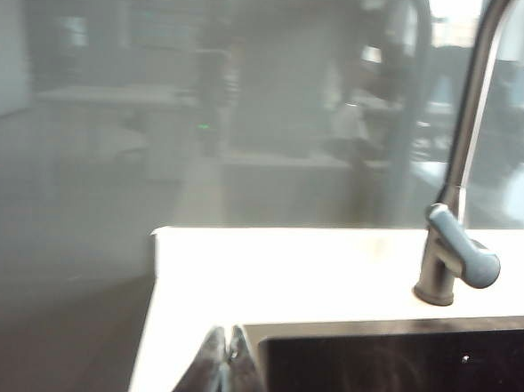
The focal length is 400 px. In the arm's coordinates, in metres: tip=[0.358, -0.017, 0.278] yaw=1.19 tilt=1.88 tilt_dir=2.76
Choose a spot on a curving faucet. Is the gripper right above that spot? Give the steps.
Curving faucet: pixel (452, 254)
Spot straight below the gripper: below the picture
Offset right in the picture ~ 0.202 m
Offset up in the picture ~ 0.307 m
Picture right, in the arm's axes = (cos(yaw), sin(yaw)) = (cos(1.19), sin(1.19)) = (0.372, 0.928)
Picture up, in the arm's axes = (-sin(yaw), cos(yaw)) = (-0.928, 0.372)
Move = offset right * picture right + offset up * picture up = 0.202 * (0.372, 0.928) + 0.307 * (-0.928, 0.372) = (-0.210, 0.302) m
Goal = tip + move = (0.358, -0.017) + (-0.210, 0.302) = (0.148, 0.285) m
Distance to move = sqrt((-0.210)**2 + 0.302**2) = 0.368 m
Lined up (within 0.02 m)? 0.368 >= 0.02, so no
